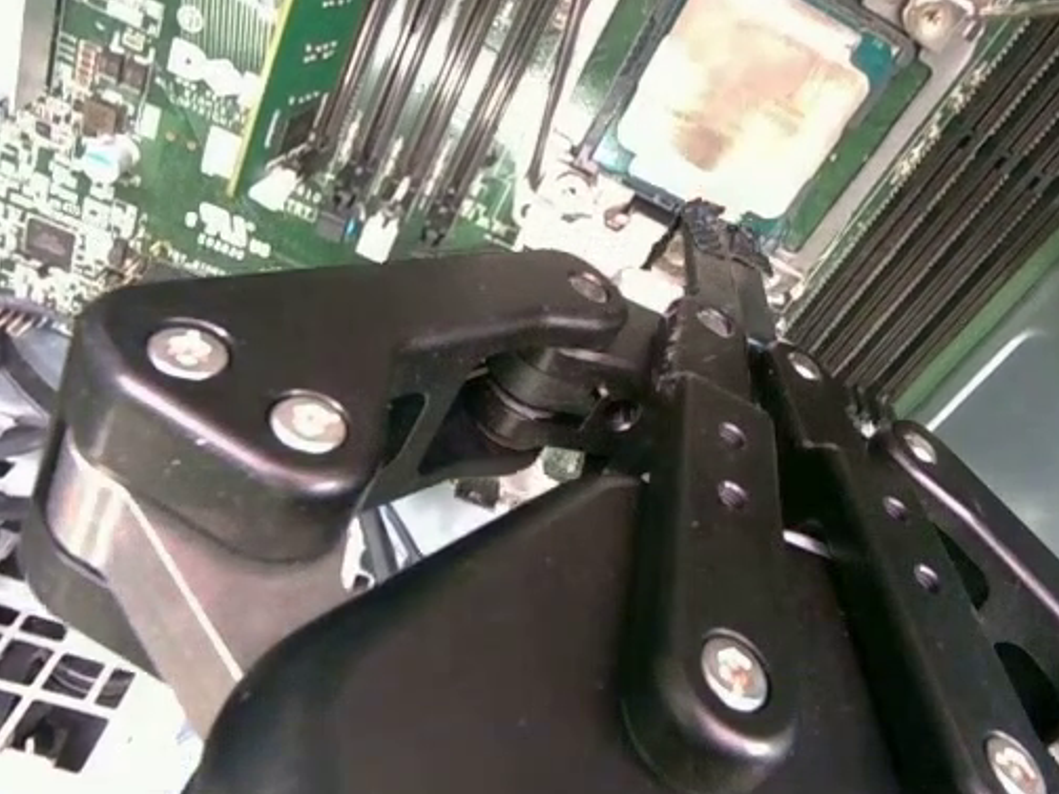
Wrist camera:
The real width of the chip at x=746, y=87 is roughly 43 mm.
